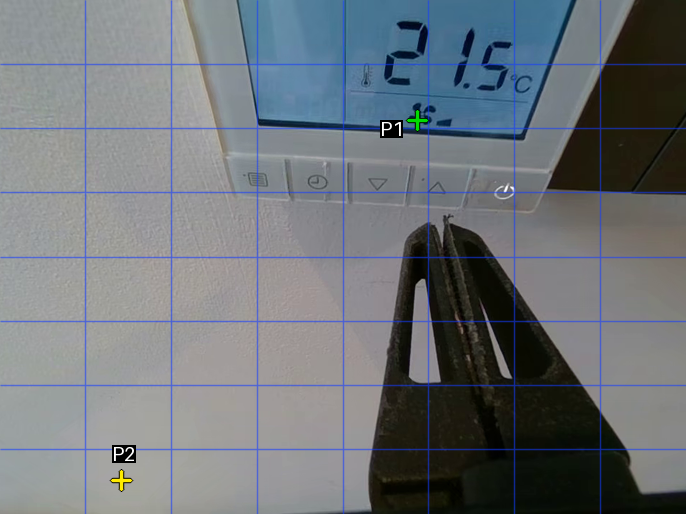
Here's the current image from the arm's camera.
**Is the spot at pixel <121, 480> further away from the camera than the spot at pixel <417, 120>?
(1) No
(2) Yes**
2

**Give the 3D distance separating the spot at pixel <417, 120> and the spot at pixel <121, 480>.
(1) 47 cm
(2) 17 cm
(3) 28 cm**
1

